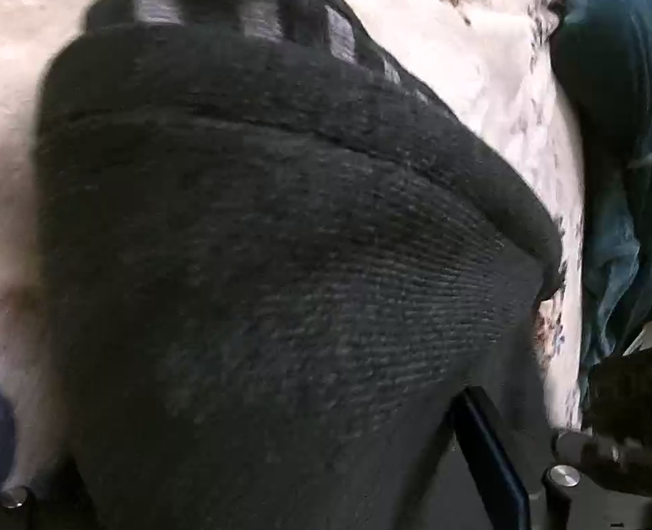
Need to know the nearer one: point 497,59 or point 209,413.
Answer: Point 209,413, I think.
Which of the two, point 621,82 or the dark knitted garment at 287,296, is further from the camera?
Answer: It would be point 621,82.
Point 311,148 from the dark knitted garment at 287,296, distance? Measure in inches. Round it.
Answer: approx 1 inch
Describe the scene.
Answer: A dark, ribbed piece of knitted fabric fills most of the view, with a folded-looking band and pale stripes near its top. Behind it is a pale cloth with a small dark pattern, and some blue fabric lies along the right side. Parts of a black gripper show along the bottom.
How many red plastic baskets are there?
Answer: None
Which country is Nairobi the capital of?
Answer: Kenya
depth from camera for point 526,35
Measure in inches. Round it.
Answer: It's about 13 inches away.
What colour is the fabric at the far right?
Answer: It is blue, with a slightly teal look.
